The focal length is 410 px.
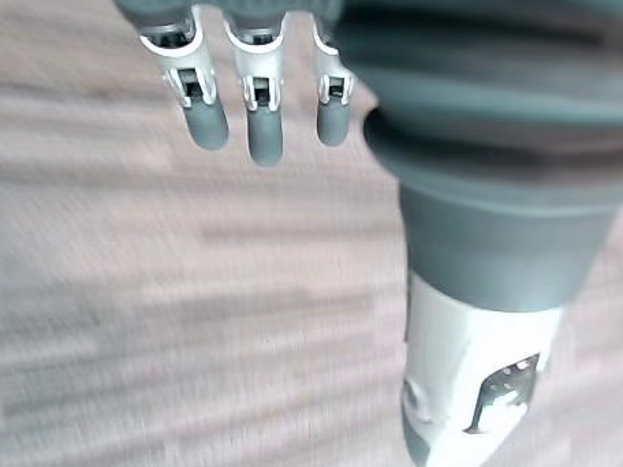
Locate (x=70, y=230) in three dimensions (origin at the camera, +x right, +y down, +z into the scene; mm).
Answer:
(-288, -4, 511)

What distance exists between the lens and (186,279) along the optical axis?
580 millimetres

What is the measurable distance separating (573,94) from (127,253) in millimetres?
561

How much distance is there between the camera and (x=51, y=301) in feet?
1.661

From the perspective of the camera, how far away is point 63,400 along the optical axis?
52.0cm

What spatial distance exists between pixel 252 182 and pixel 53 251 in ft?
0.858

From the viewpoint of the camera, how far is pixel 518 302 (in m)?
0.090

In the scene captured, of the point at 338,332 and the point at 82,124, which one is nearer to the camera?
the point at 82,124

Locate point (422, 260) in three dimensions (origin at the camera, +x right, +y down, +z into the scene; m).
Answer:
(0.026, 0.006, 0.096)

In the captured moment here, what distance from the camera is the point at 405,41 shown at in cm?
5.7

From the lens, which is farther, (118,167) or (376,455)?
(376,455)

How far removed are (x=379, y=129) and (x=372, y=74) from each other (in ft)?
0.057

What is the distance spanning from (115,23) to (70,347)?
399 mm

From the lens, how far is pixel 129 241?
543 millimetres

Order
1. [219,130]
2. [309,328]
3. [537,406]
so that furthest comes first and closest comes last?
[537,406]
[309,328]
[219,130]

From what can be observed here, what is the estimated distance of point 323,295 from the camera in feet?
2.262

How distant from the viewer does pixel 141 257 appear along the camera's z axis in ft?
1.806

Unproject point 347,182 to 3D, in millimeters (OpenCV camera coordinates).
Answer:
(62, -87, 698)

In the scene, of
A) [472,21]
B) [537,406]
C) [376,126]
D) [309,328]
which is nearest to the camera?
[472,21]

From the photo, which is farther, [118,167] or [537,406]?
[537,406]

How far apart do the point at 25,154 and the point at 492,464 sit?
1068mm

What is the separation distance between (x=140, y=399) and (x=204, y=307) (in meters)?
0.140

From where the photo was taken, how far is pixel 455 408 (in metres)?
0.163
